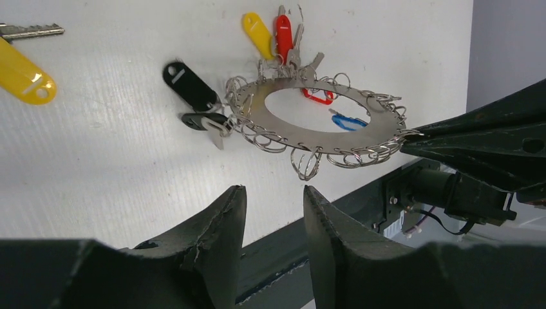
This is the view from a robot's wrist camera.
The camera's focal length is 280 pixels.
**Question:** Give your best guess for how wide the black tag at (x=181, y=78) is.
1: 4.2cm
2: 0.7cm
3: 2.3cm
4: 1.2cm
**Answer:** 3

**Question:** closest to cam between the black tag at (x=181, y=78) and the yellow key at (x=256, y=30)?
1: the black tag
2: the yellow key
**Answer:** 1

